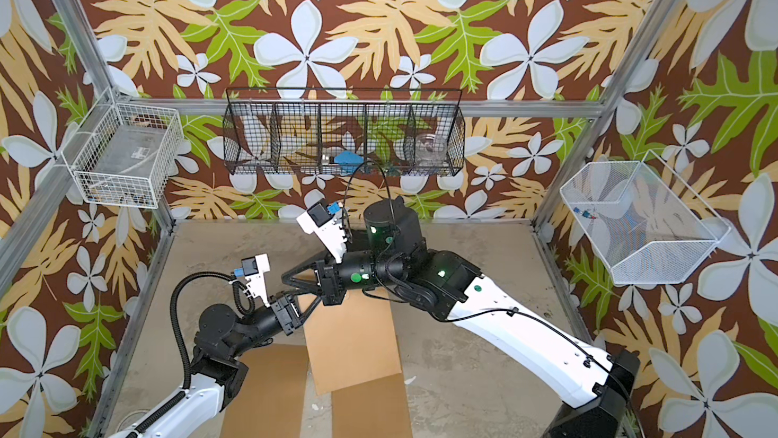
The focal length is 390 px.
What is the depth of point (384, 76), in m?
0.912
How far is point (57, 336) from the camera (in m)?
0.765
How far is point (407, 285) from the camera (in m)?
0.517
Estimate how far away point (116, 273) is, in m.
0.989
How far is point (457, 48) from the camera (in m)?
0.858
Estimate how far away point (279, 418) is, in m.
0.864
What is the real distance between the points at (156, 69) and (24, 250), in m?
0.506
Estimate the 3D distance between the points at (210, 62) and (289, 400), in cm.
79.3
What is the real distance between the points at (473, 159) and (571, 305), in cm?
49.6
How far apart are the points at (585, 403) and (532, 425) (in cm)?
47.5
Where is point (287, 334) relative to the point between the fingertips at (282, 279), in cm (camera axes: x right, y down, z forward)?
0.5, 9.3, 2.6
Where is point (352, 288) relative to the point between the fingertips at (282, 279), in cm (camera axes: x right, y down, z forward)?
10.9, 1.1, -4.8
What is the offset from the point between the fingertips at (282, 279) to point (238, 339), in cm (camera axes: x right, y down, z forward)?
-7.1, 9.7, 0.3
